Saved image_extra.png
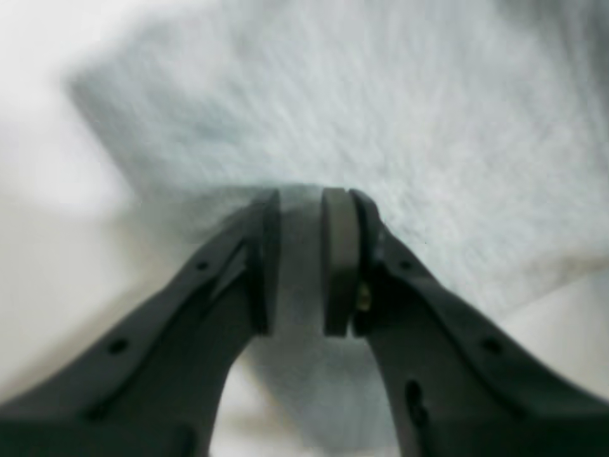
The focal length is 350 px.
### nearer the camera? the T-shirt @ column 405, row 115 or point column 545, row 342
the T-shirt @ column 405, row 115

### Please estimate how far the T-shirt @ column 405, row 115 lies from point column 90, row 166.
129 mm

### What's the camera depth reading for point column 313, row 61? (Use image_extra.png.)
139 mm

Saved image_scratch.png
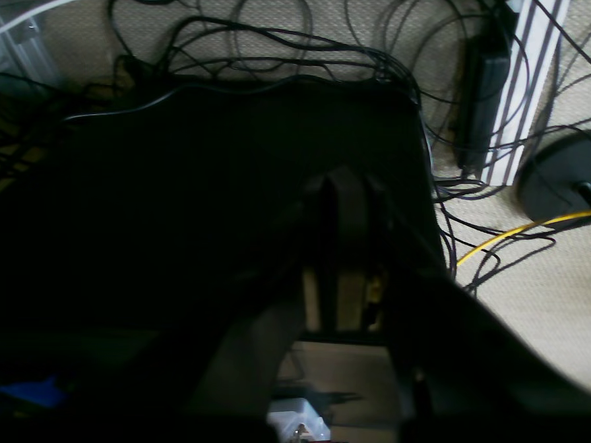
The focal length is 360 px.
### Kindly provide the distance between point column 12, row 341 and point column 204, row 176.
222 mm

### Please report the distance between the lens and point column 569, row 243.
736 mm

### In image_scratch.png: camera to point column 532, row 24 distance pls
460 mm

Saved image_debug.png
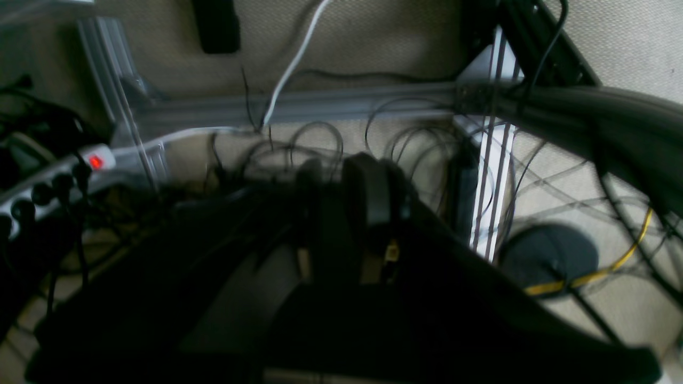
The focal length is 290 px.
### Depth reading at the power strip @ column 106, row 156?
588 mm

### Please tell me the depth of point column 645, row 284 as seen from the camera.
749 mm

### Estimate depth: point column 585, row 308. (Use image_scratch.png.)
842 mm

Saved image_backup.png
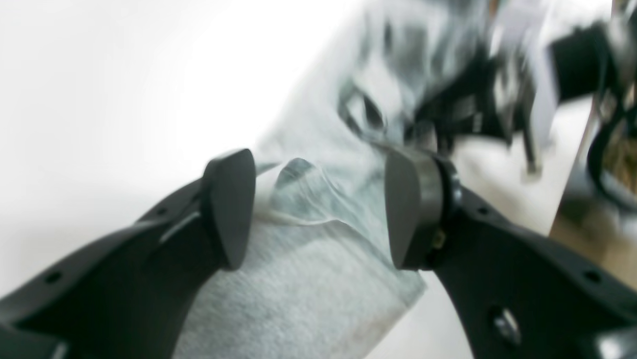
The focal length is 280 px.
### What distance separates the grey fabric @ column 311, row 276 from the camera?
251 mm

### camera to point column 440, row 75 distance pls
294 mm

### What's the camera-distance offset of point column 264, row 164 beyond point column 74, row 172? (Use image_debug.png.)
229 mm

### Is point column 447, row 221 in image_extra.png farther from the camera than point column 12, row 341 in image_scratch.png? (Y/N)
N

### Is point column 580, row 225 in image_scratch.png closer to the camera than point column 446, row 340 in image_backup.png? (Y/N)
N

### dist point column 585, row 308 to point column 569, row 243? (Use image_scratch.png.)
248 mm

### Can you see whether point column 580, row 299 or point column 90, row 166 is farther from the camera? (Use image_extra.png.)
point column 580, row 299

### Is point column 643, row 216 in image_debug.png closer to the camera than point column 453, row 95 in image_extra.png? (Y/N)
N

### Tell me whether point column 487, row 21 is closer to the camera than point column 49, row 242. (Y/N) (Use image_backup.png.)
N

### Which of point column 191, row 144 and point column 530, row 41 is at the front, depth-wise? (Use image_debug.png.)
point column 530, row 41

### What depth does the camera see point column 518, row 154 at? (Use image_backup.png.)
309 mm

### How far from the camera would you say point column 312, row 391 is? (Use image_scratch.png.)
319 mm

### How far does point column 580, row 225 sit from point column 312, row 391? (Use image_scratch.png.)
701 mm

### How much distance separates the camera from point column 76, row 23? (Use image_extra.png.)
132 mm

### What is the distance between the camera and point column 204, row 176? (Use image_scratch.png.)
426 mm

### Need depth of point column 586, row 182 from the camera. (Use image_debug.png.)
658 mm

